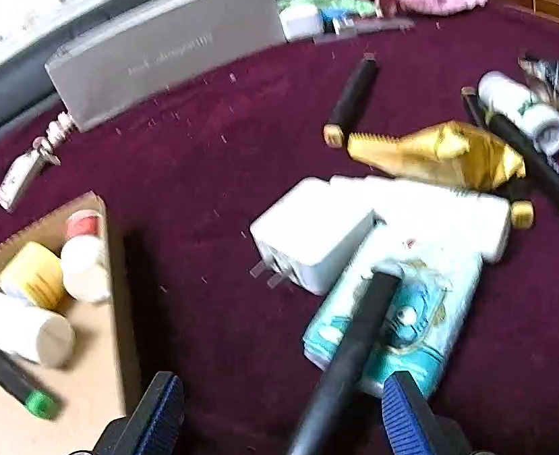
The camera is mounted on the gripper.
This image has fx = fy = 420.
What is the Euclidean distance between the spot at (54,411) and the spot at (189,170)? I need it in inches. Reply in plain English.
Looks like 8.1 in.
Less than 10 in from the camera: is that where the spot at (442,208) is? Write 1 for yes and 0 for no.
1
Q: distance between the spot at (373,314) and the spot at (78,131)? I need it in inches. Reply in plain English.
That's roughly 18.3 in.
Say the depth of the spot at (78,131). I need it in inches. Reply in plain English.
18.7 in from the camera.
